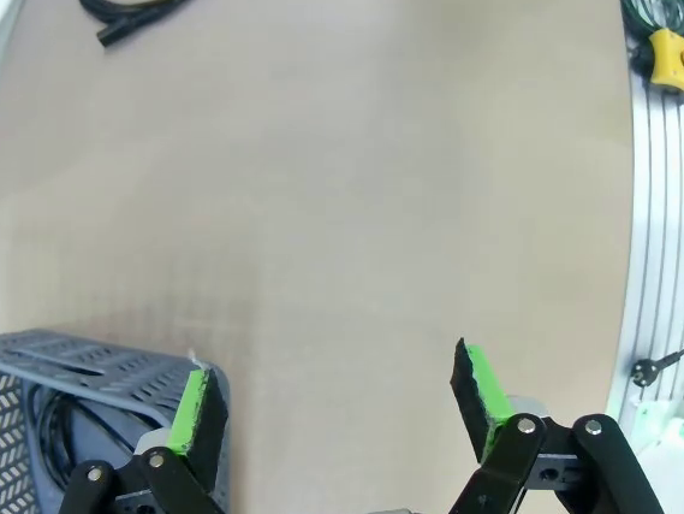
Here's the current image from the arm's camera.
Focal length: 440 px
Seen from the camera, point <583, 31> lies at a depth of 308 millimeters.
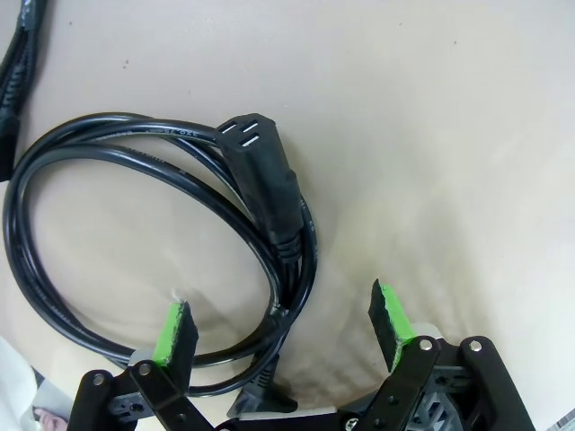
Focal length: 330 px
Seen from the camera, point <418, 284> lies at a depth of 160 millimeters.
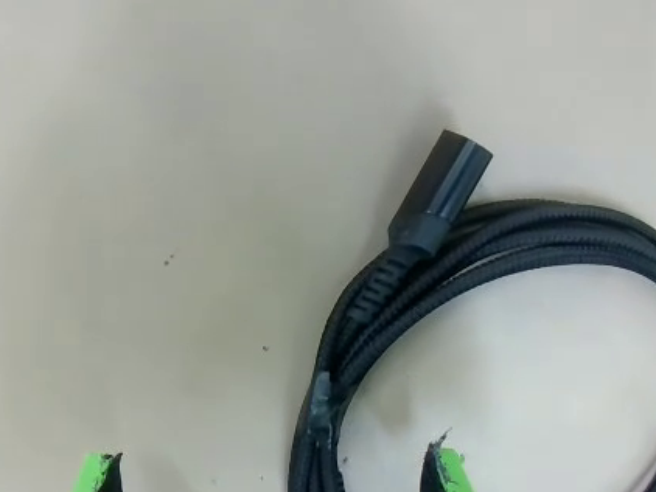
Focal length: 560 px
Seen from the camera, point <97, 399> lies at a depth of 156 millimeters.
